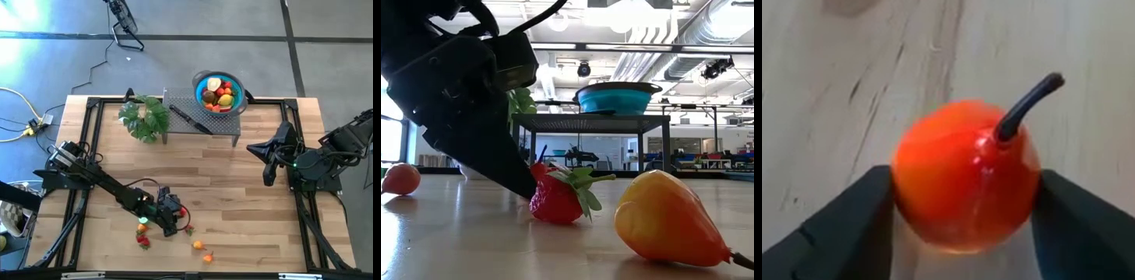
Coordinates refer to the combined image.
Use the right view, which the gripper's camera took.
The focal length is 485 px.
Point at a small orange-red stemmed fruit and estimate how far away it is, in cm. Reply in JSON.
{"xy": [964, 172], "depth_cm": 9.1}
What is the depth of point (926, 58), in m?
0.13
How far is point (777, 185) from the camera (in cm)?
11.0
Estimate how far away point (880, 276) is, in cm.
8.7
